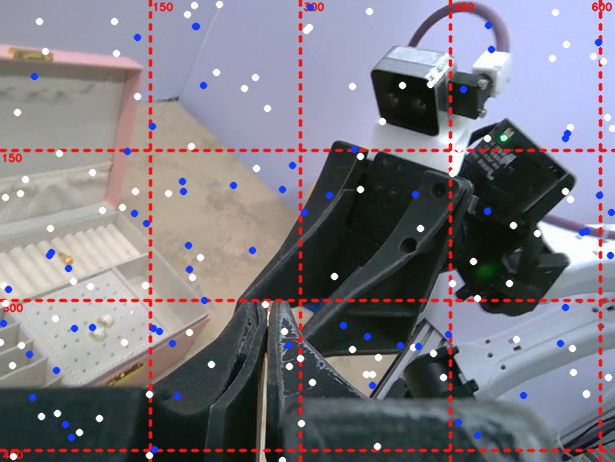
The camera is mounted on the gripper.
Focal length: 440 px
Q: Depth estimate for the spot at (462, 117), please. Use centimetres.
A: 25.2
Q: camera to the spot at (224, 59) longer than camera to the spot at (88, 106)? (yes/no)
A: yes
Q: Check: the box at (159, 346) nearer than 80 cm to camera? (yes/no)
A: yes
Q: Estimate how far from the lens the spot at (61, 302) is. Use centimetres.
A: 38.9
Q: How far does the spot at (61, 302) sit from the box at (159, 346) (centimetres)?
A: 9.7
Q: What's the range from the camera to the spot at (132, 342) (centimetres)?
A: 39.9
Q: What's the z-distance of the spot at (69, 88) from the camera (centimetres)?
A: 39.0
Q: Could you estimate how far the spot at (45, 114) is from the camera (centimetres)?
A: 38.6
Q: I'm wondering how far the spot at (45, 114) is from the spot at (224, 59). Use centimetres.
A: 61.3
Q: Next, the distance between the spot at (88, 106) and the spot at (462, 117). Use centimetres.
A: 35.0
